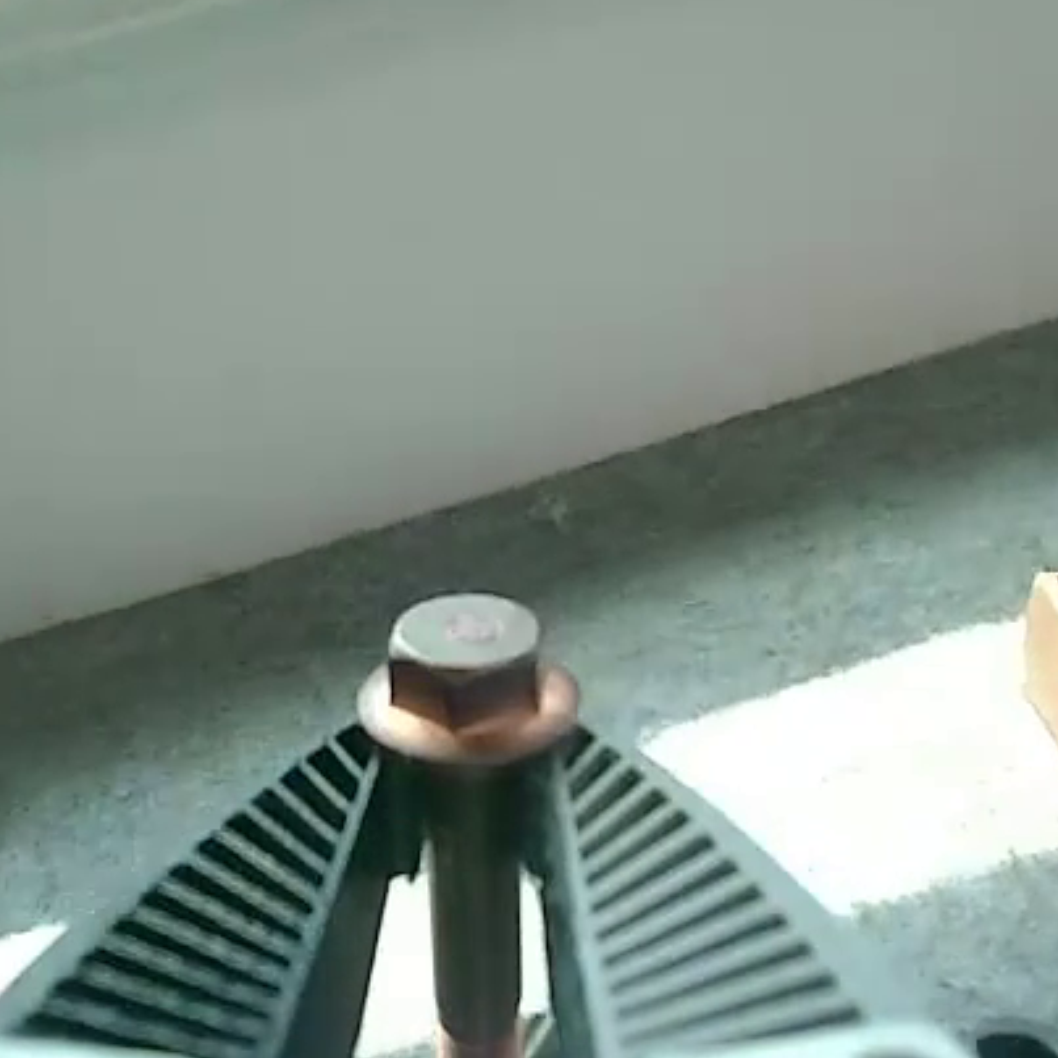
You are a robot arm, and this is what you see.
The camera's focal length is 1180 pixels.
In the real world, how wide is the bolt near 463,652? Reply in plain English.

14 mm or so.

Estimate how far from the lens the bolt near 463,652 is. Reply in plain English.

It's 107 mm away.

